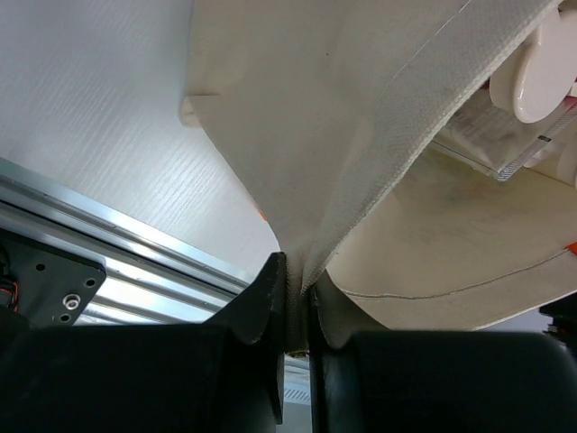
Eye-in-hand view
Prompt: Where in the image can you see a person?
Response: I'd need a view that shows the person, and this one doesn't.

Prompt: Does this frame include the canvas? Return a boolean.
Response: True

Prompt: What's the depth to the spot at (400,142)? Answer in a sentence.
Response: The depth is 95 millimeters.

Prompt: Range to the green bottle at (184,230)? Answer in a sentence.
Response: I don't see the green bottle anywhere in the frame.

